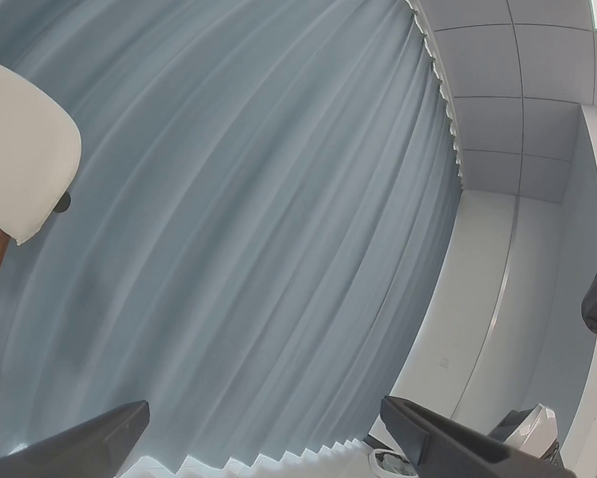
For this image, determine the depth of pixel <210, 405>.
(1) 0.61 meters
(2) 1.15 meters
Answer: 1
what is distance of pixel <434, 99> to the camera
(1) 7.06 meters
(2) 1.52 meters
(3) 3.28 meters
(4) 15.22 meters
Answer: 2
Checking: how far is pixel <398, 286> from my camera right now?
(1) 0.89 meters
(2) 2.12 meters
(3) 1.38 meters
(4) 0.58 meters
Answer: 3
